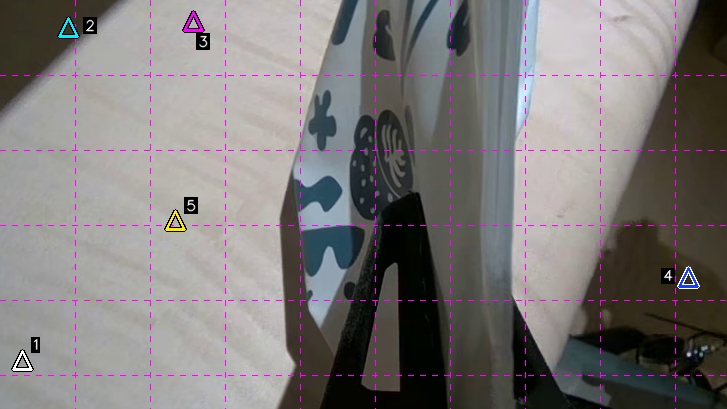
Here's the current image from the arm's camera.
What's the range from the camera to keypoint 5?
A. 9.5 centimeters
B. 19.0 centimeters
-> B
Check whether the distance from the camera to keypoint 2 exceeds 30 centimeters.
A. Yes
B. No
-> B
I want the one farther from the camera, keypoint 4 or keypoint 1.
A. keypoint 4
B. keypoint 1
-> A
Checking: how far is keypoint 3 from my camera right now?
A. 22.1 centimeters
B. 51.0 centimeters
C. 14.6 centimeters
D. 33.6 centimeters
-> A
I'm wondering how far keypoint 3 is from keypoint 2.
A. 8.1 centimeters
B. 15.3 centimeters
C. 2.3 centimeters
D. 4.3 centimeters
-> D
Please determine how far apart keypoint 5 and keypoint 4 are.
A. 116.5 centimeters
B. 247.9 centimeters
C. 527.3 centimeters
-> A
